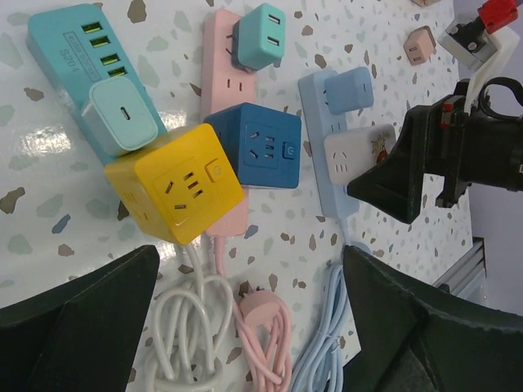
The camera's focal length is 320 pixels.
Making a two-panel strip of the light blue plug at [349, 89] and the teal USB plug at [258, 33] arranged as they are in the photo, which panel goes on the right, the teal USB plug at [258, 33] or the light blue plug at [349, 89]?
the light blue plug
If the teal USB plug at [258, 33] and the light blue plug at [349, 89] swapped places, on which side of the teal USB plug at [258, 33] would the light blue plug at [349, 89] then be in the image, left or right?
left
